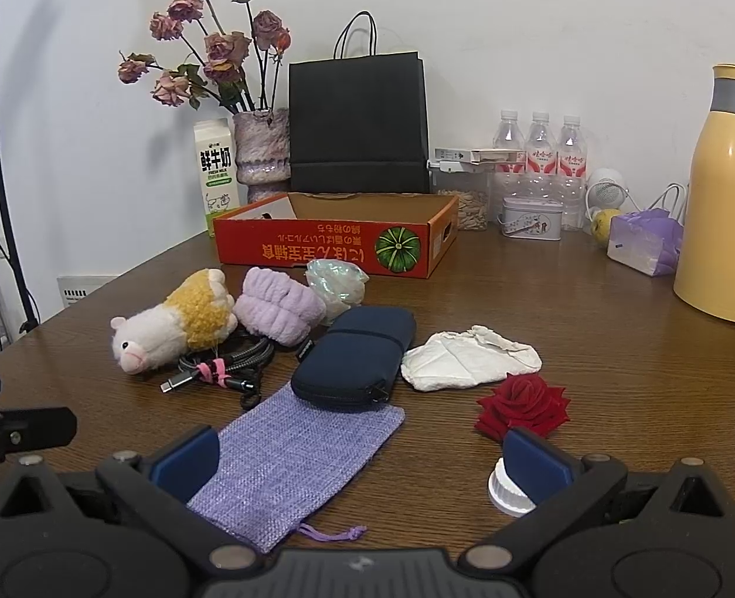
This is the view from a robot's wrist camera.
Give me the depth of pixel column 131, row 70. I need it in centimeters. 70.1 cm
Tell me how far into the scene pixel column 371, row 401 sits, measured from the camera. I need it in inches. 11.2 in
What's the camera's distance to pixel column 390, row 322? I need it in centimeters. 36.8 cm
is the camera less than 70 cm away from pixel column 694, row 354 yes
